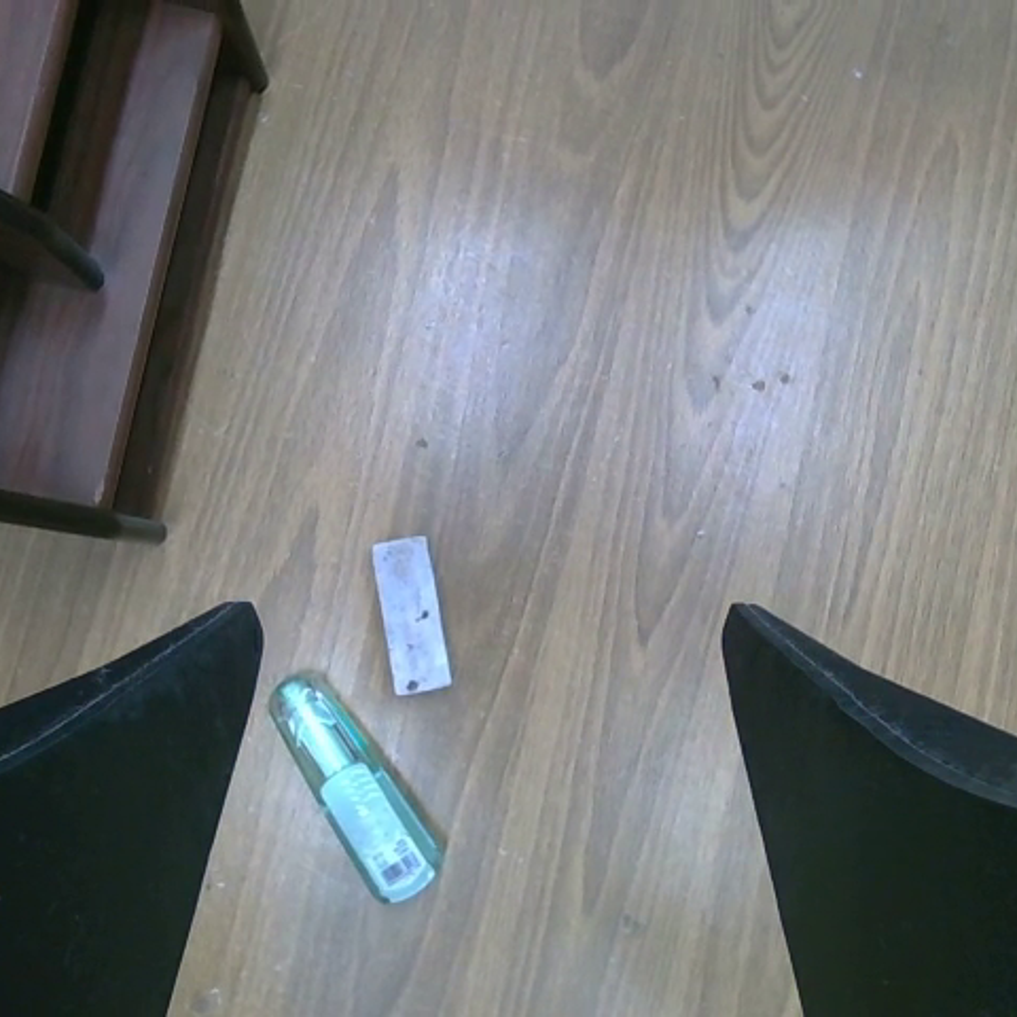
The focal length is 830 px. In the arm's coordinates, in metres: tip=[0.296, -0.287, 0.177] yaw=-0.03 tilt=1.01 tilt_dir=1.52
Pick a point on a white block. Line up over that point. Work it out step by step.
White block: pixel (418, 655)
Spot straight below the gripper: (492, 626)
Offset right in the image ≈ -0.026 m
Offset up in the image ≈ -0.011 m
Image right, in the arm's axes = (cos(yaw), sin(yaw)) = (cos(-0.03), sin(-0.03)) = (1.000, -0.030)
Image up, in the arm's axes = (-sin(yaw), cos(yaw)) = (0.030, 1.000)
Move = offset right × image right + offset up × image up = -0.026 × (1.000, -0.030) + (-0.011) × (0.030, 1.000) = (-0.026, -0.010) m
New position = tip + move = (0.296, -0.287) + (-0.026, -0.010) = (0.270, -0.297) m
Distance to move = √((-0.026)² + (-0.010)²) = 0.028 m
Already lined up (within 0.02 m)? 0.028 ≥ 0.02, so no
